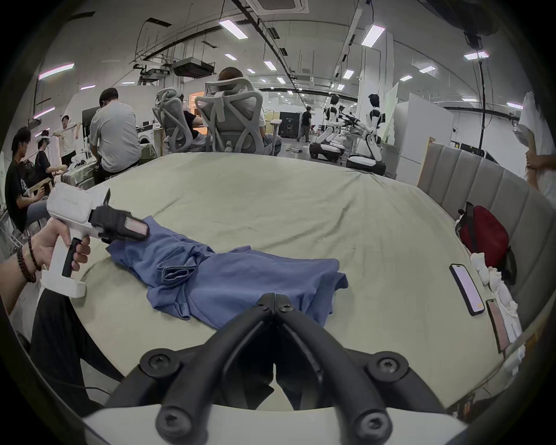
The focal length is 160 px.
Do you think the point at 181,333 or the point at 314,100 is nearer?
the point at 181,333

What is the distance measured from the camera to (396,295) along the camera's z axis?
8.67 inches

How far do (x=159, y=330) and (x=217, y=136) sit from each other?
4.265 feet

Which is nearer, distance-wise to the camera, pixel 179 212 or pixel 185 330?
pixel 185 330

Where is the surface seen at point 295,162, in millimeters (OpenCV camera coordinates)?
(101, -355, 926)

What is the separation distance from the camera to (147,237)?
221 millimetres

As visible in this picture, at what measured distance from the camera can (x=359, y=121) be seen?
6.933ft

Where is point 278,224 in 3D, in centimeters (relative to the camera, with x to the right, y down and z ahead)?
(0.0, 0.4, 36.8)

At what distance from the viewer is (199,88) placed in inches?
192.16

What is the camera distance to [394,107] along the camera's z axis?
2.224m

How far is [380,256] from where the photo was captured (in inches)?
11.77

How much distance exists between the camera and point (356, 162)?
8.067 ft

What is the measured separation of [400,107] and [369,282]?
365.5 centimetres

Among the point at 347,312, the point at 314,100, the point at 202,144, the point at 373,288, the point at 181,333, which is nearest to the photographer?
the point at 181,333

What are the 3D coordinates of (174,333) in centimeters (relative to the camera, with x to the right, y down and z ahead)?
(-13.0, 13.9, 15.0)

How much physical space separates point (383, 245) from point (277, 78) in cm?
836.0

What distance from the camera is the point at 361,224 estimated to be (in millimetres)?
399

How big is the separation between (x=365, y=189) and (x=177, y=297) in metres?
0.728

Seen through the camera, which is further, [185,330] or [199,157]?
[199,157]

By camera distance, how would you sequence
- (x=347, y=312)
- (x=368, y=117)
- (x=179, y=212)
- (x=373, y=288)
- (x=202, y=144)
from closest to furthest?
(x=347, y=312), (x=373, y=288), (x=179, y=212), (x=202, y=144), (x=368, y=117)

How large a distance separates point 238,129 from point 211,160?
401 millimetres

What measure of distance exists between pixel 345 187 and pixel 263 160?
493 millimetres

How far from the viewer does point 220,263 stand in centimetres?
20.0
